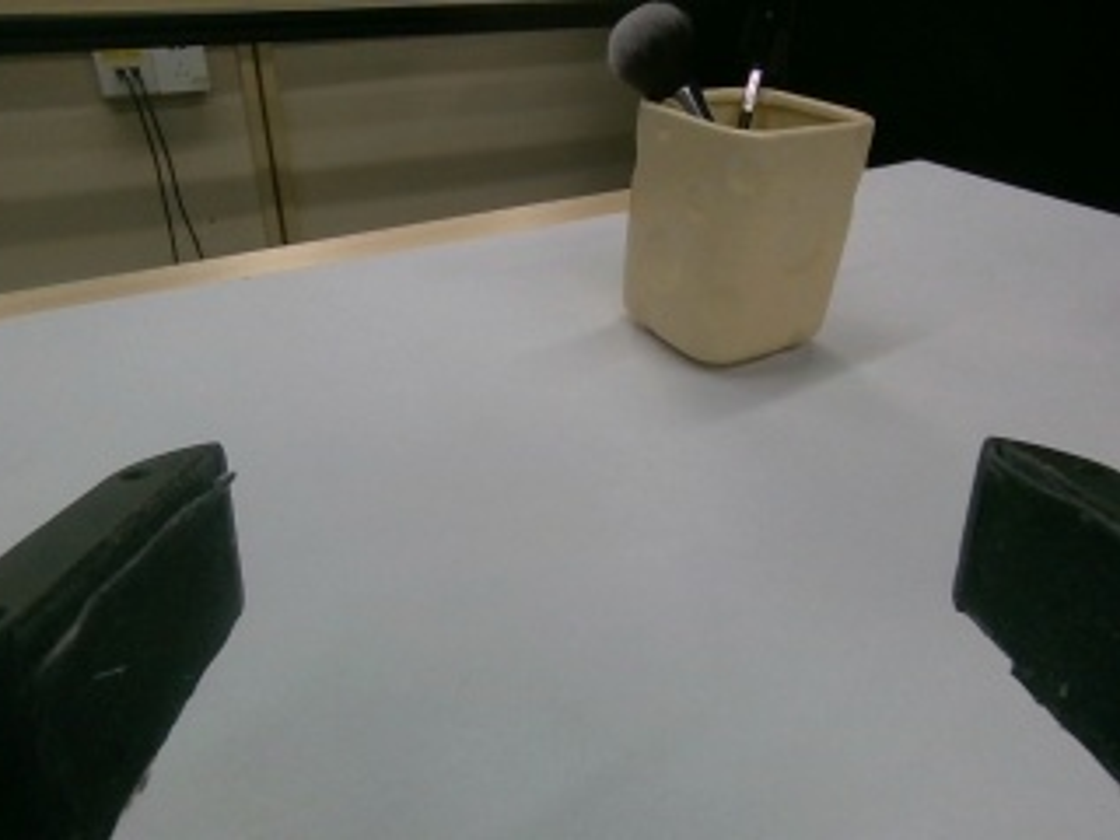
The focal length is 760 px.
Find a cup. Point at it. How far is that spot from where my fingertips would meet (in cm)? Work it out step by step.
Where the fingertips would meet: at (587, 471), depth: about 11.4 cm
Cup: at (740, 222), depth: about 31.3 cm
Forward = object depth - fingertip depth = 31.3 - 11.4 = 19.9 cm
Right of the fingertips: about 8.0 cm
Down from the fingertips: about -9.0 cm
Distance = sqrt(forward^2 + right^2 + down^2) = sqrt(19.9^2 + 8.0^2 + (-9.0)^2) = 23.3 cm
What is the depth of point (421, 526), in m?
0.26
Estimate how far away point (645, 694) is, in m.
0.21
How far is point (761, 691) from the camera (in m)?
0.21
